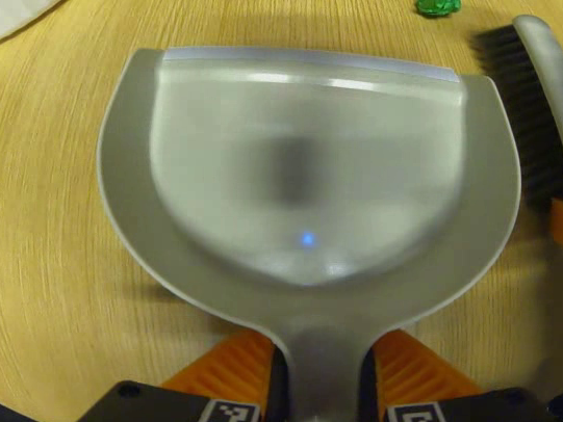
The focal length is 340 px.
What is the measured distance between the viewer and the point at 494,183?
140 millimetres

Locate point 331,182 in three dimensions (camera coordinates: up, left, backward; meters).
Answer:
(0.016, -0.024, -0.162)

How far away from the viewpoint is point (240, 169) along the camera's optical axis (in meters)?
0.161

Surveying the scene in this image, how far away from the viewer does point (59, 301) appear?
16.1 cm

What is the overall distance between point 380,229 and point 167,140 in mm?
119

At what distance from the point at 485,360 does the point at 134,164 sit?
9.34 inches

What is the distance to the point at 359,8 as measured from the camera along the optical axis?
0.195m

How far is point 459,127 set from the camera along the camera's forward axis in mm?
161

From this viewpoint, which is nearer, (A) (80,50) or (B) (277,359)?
(B) (277,359)

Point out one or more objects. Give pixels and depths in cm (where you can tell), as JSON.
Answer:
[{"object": "broom", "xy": [549, 112]}, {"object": "grey dustpan", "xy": [310, 164], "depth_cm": 16.2}]

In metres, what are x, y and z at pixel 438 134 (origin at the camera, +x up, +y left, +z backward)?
(0.046, -0.085, -0.161)

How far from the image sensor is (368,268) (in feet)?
0.507

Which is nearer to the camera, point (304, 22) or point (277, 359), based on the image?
point (277, 359)

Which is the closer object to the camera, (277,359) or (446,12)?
(277,359)

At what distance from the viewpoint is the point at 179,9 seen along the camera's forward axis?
0.619ft

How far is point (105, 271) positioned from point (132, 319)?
0.108 feet

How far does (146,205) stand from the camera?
146 millimetres

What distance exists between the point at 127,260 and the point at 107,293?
1.02 inches
